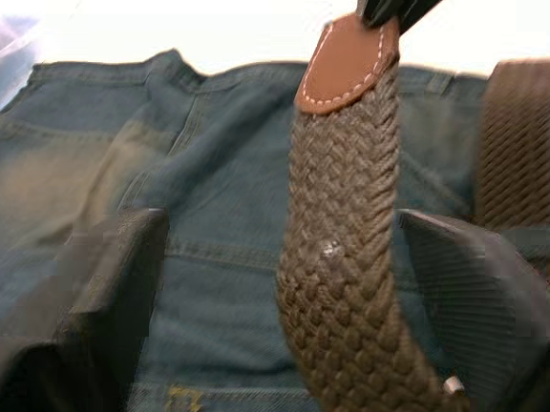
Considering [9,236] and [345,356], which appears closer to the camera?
[345,356]

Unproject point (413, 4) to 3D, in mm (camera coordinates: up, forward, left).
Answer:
(57, 104, -39)

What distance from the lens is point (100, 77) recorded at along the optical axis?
380mm

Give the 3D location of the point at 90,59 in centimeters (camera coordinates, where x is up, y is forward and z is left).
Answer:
(16.4, 41.3, 20.7)

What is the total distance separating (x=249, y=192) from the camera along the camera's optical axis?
24.0 cm

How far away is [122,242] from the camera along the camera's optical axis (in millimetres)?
69

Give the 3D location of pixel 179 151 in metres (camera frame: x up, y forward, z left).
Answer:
(0.040, 0.272, 0.069)

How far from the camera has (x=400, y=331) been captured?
0.070 metres

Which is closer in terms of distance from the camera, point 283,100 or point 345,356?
point 345,356

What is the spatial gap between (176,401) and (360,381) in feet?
0.432

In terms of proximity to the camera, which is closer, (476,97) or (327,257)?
(327,257)

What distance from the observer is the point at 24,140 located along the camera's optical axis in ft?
1.149

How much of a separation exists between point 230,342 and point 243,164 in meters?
0.119

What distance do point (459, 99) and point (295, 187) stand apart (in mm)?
185

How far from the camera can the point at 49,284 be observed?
6.0cm

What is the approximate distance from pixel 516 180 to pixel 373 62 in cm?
10.4

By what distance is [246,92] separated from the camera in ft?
0.969

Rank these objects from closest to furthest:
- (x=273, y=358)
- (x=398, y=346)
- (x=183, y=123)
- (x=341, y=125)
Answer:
(x=398, y=346), (x=341, y=125), (x=273, y=358), (x=183, y=123)

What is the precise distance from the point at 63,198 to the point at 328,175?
0.264 m

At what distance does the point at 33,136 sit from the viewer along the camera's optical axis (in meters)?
0.350

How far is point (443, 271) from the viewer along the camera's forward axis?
0.079 meters

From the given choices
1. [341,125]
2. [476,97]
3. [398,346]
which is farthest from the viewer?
[476,97]

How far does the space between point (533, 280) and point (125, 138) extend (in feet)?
1.003
